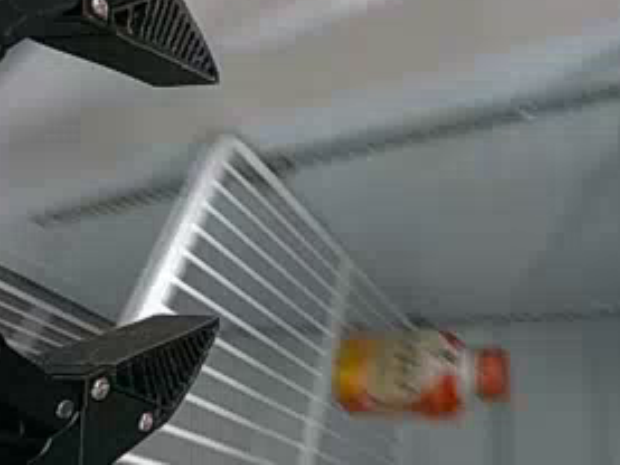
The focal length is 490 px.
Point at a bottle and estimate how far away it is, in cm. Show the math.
Pixel: (404, 372)
Edge pixels: (334, 373), (506, 373)
Span in the image = 506 - 334 = 172 px
Real span ~ 12.8 cm
Distance = focal length * real span / span in the image = 490 * 12.8 / 172 = 36.5 cm
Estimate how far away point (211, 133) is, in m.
0.338
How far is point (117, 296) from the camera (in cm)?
59.7
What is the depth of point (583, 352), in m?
0.478
